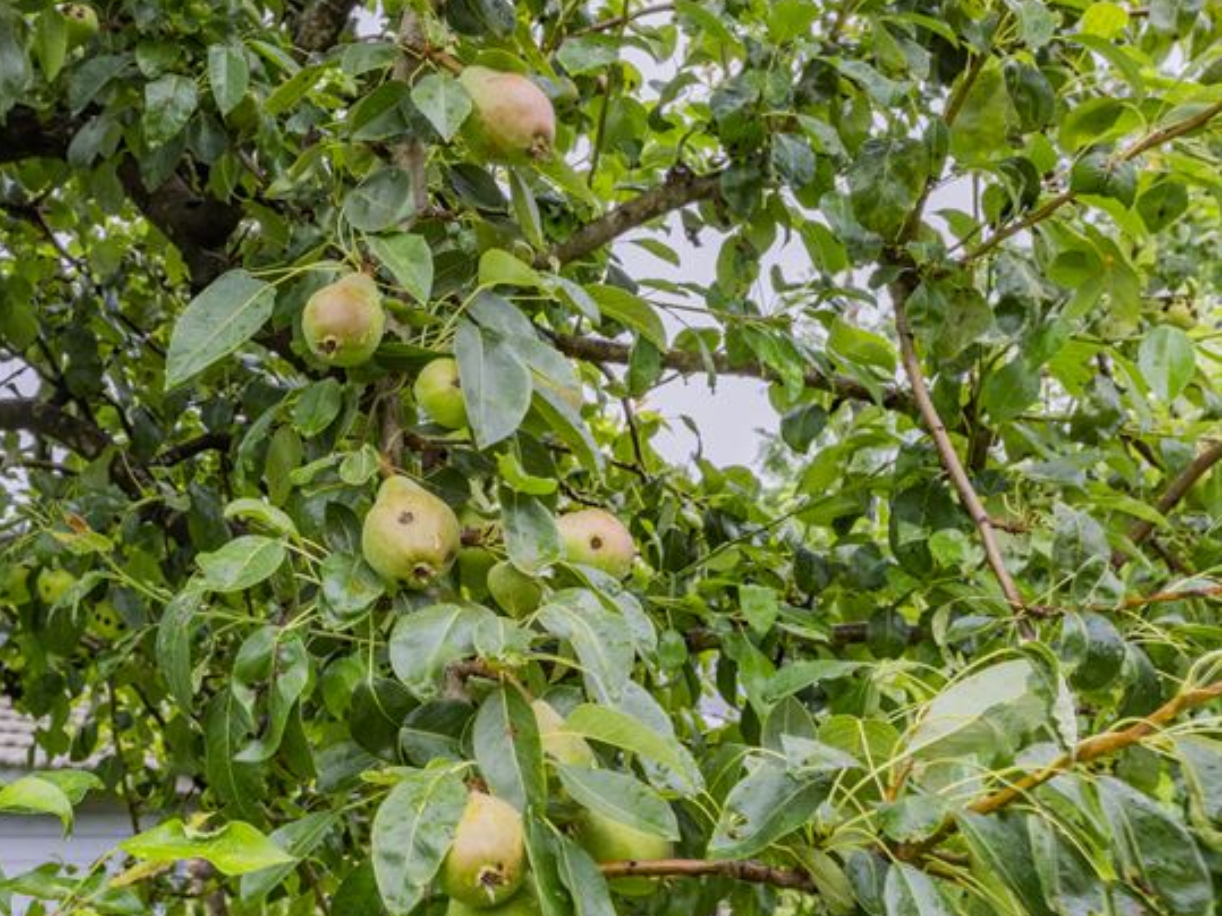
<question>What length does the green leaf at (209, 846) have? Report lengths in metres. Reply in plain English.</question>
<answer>I make the green leaf at (209, 846) about 0.09 m.</answer>
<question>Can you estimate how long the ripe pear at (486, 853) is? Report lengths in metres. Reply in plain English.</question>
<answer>Best guess, 0.06 m.</answer>
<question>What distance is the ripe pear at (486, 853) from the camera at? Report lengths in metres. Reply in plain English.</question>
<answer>Roughly 1.19 m.</answer>
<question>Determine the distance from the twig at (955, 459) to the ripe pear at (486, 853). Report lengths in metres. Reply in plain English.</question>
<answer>Around 0.60 m, point to point.</answer>
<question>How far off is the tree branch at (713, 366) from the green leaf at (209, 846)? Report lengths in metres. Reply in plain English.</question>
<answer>Best guess: 0.88 m.</answer>
